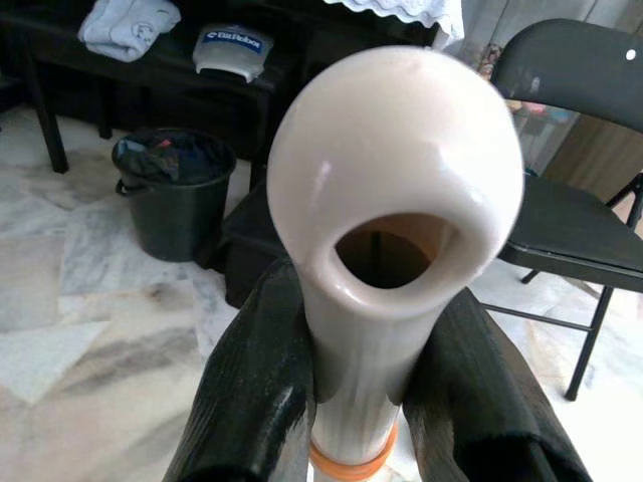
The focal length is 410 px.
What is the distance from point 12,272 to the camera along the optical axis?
0.932 meters

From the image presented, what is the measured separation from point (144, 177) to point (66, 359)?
410 mm

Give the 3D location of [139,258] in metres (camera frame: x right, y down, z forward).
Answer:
(-0.477, 0.049, 1.034)

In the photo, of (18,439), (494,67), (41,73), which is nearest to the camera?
(18,439)

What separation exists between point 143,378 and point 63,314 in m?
0.241

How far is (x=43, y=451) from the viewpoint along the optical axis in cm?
70.6

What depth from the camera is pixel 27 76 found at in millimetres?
1038

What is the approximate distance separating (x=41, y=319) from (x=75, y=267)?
152 mm

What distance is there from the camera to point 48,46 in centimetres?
95.7

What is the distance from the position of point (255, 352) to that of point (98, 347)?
0.938 m

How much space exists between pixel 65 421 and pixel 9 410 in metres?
0.101

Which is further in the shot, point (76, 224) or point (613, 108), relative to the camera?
point (76, 224)

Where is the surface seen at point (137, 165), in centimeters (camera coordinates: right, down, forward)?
(-42.4, -16.8, 90.9)

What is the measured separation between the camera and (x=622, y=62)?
87.1cm

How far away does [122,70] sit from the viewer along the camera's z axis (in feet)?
3.123

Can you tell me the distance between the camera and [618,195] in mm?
973

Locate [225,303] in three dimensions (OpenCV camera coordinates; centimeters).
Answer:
(-24.4, 15.6, 98.7)

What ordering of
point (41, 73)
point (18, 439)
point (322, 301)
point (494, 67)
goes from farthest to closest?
point (41, 73)
point (494, 67)
point (18, 439)
point (322, 301)

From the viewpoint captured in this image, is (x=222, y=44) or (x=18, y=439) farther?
(x=222, y=44)

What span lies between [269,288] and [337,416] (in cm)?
3.0

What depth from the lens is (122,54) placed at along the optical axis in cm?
91.0

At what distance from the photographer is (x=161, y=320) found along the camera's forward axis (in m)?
0.918
